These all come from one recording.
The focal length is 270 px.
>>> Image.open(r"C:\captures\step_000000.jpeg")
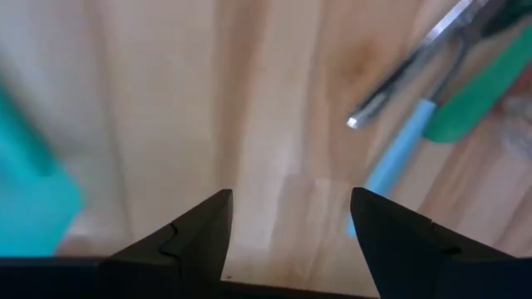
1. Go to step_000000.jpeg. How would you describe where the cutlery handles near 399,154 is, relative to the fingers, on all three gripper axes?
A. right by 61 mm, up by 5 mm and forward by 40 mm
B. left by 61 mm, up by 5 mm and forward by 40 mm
A
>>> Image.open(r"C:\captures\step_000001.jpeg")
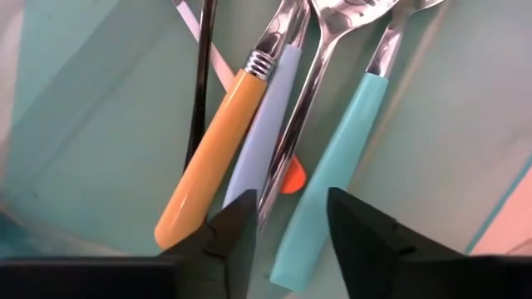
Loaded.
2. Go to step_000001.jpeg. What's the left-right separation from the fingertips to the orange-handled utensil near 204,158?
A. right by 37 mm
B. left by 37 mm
B
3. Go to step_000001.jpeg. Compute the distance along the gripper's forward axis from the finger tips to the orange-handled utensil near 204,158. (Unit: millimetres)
8 mm
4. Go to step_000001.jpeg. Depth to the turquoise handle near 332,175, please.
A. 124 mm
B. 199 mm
A
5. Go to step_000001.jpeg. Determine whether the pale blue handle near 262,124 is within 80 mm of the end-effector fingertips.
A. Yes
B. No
A
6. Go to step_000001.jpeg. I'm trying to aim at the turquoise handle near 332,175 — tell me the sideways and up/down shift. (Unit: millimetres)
right by 20 mm and up by 3 mm
